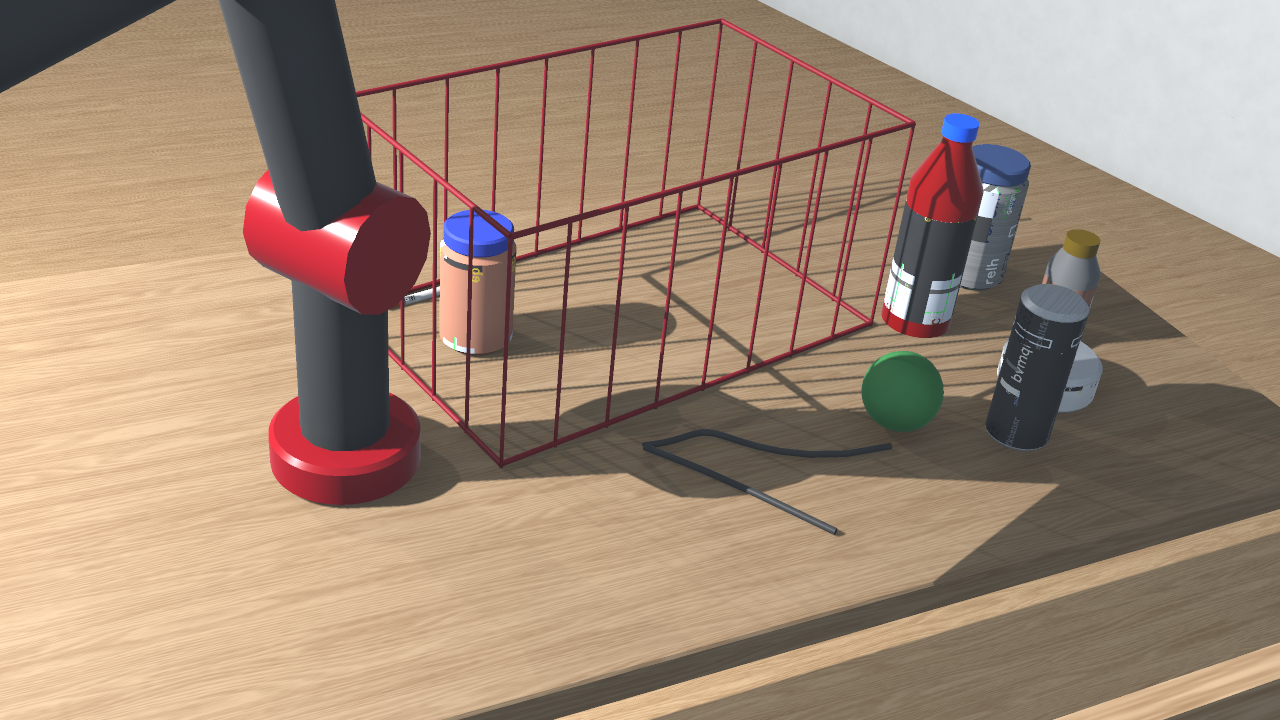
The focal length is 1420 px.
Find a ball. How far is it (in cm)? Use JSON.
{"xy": [902, 391], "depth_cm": 113.3}
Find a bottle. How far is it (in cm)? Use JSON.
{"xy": [935, 234], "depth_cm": 124.0}
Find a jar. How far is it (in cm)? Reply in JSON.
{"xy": [483, 283], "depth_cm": 116.7}
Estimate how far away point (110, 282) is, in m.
1.257
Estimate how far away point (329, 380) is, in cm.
100.0
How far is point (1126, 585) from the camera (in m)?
2.380
